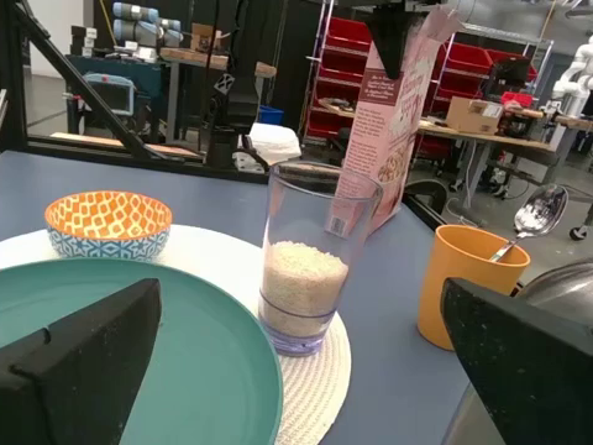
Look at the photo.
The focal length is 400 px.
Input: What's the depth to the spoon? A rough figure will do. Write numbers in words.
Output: Thirty-five centimetres.
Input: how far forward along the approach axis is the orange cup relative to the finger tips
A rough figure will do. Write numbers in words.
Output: Twenty-one centimetres.
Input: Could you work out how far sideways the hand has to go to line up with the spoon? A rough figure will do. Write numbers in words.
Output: Right: twenty-four centimetres.
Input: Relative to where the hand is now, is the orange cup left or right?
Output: Right.
